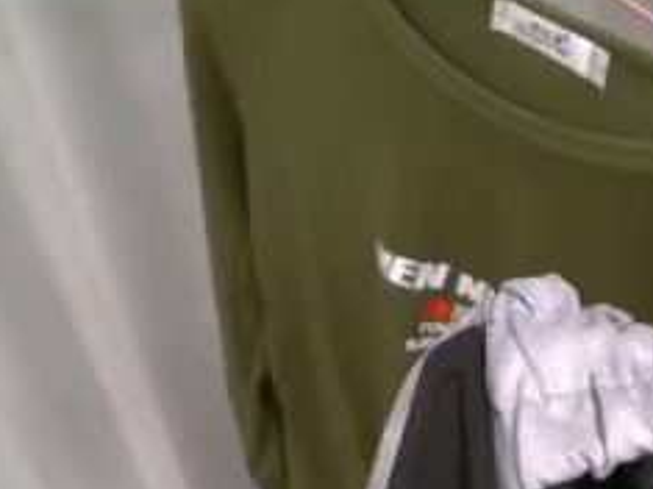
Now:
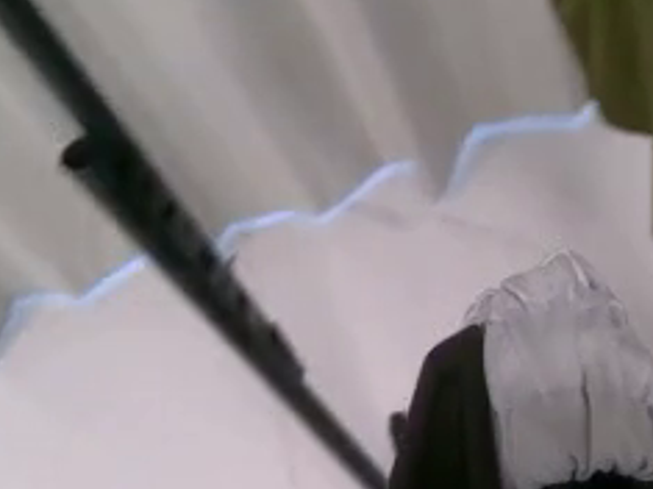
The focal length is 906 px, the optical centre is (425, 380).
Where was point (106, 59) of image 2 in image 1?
out of view
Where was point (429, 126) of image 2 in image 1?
out of view
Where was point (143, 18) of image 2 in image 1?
out of view
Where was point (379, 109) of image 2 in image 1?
[160, 472]
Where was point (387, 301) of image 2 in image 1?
out of view
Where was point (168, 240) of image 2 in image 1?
out of view
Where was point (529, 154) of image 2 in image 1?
out of view
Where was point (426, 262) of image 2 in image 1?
out of view
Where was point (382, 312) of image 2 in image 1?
out of view
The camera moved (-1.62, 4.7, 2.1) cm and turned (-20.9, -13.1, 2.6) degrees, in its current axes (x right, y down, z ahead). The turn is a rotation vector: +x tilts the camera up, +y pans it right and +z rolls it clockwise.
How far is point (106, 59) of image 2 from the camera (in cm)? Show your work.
In image 1: out of view, so can't triangulate
Estimated depth ≈ 116.0 cm
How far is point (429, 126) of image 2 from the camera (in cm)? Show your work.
In image 1: out of view, so can't triangulate
Estimated depth ≈ 132.0 cm
